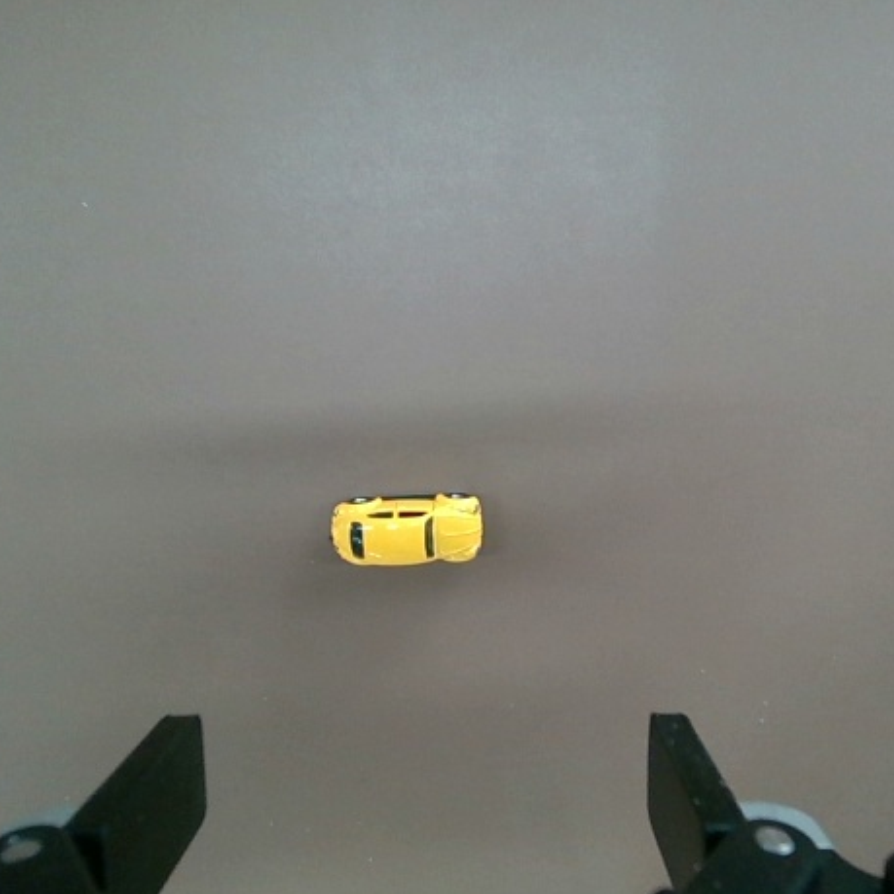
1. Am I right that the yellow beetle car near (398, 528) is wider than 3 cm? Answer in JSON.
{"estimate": true}
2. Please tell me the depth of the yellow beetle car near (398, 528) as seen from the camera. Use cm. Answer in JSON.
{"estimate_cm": 51.2}
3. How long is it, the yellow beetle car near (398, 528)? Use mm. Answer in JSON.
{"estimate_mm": 104}
